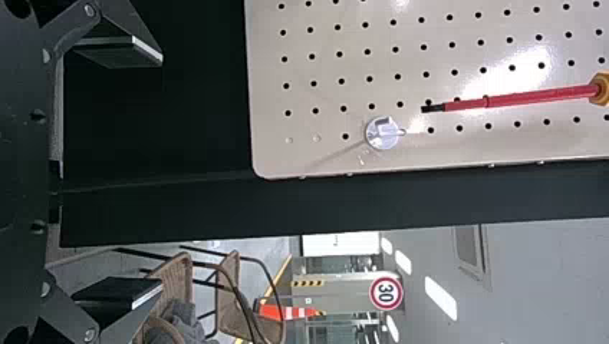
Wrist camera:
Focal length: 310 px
In three-dimensional space, how far apart are point x=418, y=218 and point x=352, y=68? (in centimeters) A rough figure will do. Return JSON.
Answer:
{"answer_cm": 19}
Locate a red screwdriver and estimate the distance from the camera (centimeters). Return JSON.
Answer:
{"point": [517, 101], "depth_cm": 23}
